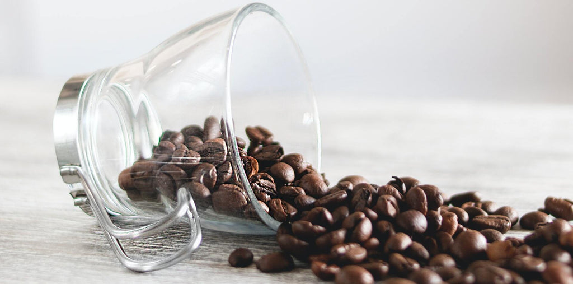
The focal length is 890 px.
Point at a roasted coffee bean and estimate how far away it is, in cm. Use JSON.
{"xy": [492, 223], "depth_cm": 25.7}
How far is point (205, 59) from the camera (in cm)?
24.7
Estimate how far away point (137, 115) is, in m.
0.252
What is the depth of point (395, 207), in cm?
24.1
